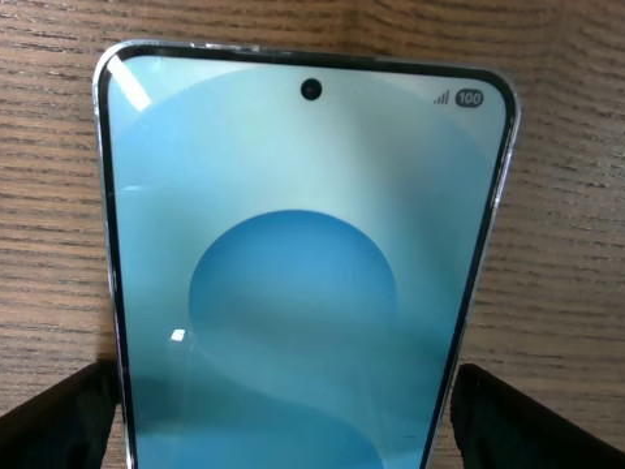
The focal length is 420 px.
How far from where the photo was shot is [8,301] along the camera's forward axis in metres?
0.086

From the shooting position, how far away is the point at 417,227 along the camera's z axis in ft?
0.269

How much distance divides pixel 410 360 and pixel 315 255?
33mm

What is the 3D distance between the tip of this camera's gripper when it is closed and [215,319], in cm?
2.4

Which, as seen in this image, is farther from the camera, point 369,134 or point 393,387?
point 393,387

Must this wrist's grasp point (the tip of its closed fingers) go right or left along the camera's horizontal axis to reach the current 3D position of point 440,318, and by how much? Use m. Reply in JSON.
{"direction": "right", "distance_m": 0.033}

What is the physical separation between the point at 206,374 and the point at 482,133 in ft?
0.237

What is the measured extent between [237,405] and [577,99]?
3.63 inches

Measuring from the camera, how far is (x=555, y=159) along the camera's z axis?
0.282ft

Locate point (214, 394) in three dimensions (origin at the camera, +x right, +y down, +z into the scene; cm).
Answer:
(-2.1, 3.5, 9.0)

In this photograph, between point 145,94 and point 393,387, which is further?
point 393,387

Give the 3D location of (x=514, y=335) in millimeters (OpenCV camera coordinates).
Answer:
(47, 23, 100)

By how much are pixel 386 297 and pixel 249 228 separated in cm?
3.1

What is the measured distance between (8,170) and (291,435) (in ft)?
0.266

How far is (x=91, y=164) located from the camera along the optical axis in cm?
7.8

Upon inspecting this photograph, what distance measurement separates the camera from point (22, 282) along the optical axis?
8.4cm

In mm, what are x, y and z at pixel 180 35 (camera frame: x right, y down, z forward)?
(-23, -34, 71)

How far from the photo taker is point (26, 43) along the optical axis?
7.0 centimetres

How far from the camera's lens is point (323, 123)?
0.073 m

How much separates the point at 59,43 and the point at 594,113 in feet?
0.325

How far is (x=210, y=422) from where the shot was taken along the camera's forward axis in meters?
0.093

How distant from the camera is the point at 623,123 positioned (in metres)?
0.085

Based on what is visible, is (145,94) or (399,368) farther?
(399,368)

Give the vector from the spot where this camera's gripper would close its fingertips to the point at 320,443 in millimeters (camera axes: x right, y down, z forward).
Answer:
(8, 15, 4)
